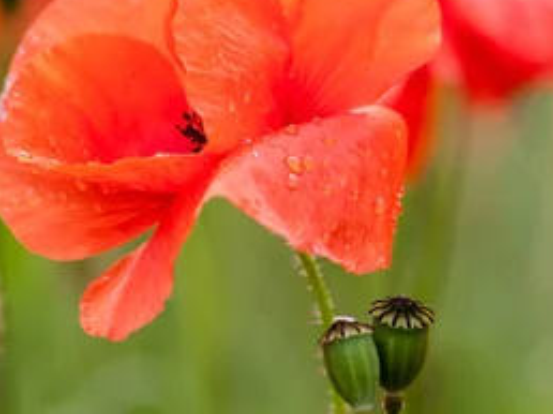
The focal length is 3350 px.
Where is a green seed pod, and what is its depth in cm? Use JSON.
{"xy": [401, 339], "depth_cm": 43.9}
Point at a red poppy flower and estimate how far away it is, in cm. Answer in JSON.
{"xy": [213, 97], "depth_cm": 45.7}
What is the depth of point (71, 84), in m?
0.473
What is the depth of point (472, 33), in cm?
56.1
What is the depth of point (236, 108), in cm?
45.9
